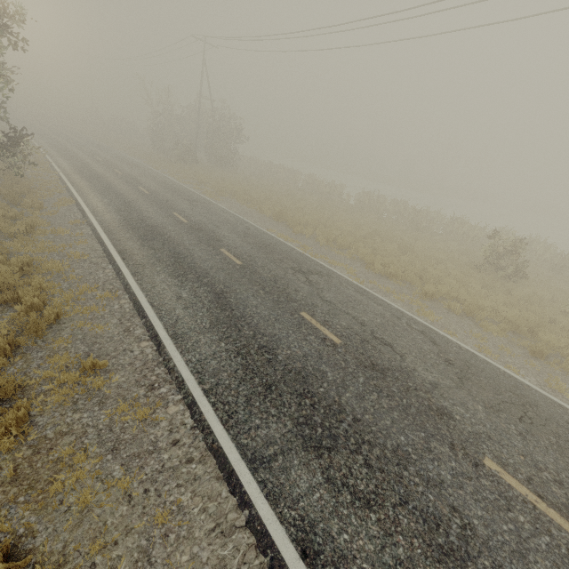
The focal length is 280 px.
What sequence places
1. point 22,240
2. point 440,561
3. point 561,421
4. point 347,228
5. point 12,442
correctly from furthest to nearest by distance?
1. point 347,228
2. point 22,240
3. point 561,421
4. point 12,442
5. point 440,561

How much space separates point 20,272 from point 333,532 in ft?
32.6

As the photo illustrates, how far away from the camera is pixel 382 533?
3.82m

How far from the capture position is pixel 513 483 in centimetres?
470

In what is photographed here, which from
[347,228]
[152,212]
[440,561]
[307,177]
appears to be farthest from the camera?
[307,177]

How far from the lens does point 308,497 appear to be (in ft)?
13.4

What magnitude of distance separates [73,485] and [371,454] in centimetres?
440

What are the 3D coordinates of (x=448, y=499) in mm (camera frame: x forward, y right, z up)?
(4312, 2486, -3255)

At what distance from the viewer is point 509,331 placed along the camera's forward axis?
32.9ft

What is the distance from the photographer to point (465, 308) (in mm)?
10758

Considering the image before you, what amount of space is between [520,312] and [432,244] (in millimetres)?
8305

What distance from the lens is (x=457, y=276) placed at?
13.4 metres

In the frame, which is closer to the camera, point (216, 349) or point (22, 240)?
point (216, 349)

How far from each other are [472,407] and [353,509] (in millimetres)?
3708

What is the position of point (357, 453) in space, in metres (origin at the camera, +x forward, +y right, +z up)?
(4.74, 1.22, -2.82)

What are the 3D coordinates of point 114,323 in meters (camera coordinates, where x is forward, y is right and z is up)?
(6.96, -4.17, -0.95)

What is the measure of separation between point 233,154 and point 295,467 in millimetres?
33429

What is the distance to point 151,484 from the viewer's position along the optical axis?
13.4 feet

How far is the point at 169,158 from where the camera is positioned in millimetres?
32594

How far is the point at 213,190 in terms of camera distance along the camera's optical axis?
74.4 ft

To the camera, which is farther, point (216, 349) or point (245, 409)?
point (216, 349)
